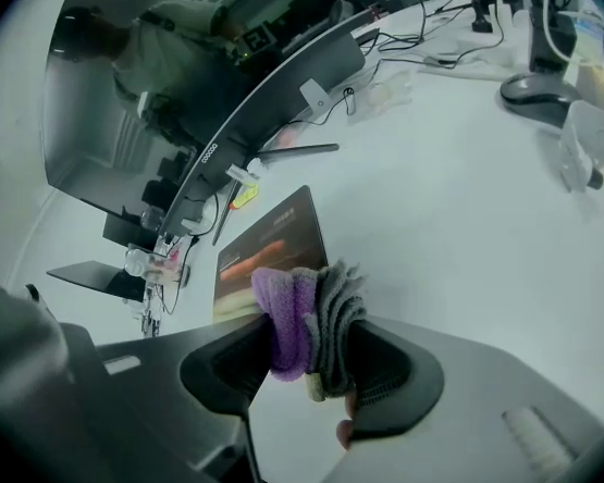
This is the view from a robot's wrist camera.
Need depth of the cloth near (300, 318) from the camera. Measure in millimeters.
Roughly 96 mm from the viewpoint.
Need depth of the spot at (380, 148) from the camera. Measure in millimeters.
Roughly 152 mm from the viewpoint.
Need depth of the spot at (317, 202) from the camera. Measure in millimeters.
Roughly 188 mm from the viewpoint.
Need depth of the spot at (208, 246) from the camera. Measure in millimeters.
Roughly 387 mm from the viewpoint.
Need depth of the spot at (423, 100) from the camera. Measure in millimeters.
Roughly 127 mm from the viewpoint.
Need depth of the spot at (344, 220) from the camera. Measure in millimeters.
Roughly 157 mm from the viewpoint.
